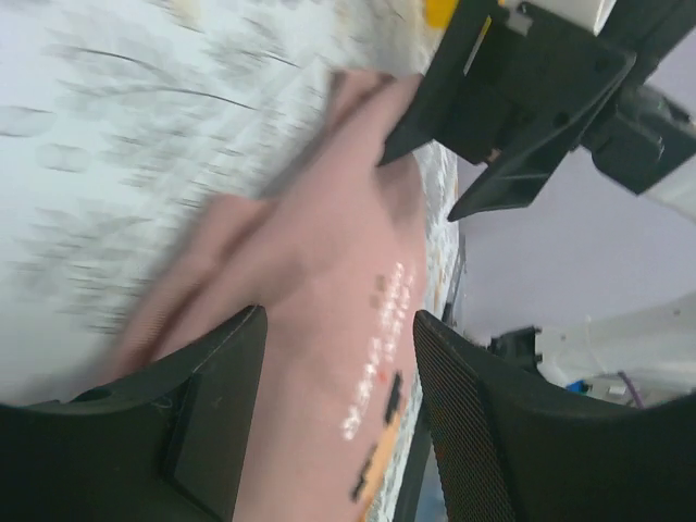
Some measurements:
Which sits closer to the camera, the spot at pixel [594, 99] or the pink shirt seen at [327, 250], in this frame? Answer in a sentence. Of the spot at pixel [594, 99] and the pink shirt seen at [327, 250], the lower depth value goes to the pink shirt seen at [327, 250].
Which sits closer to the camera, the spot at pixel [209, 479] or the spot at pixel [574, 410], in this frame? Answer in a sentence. Of the spot at pixel [209, 479] and the spot at pixel [574, 410], the lower depth value goes to the spot at pixel [574, 410].
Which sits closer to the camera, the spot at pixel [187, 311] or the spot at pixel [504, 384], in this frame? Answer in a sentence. Of the spot at pixel [187, 311] and the spot at pixel [504, 384], the lower depth value goes to the spot at pixel [504, 384].
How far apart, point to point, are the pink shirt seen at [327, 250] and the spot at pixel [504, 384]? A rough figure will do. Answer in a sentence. The distance from the pink shirt seen at [327, 250] to the spot at pixel [504, 384] is 0.12 meters.
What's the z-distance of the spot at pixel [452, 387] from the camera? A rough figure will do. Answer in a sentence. The spot at pixel [452, 387] appears at a camera distance of 0.09 meters.
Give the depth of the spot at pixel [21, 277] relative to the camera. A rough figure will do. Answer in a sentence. From where the picture was taken, the spot at pixel [21, 277] is about 0.08 meters away.
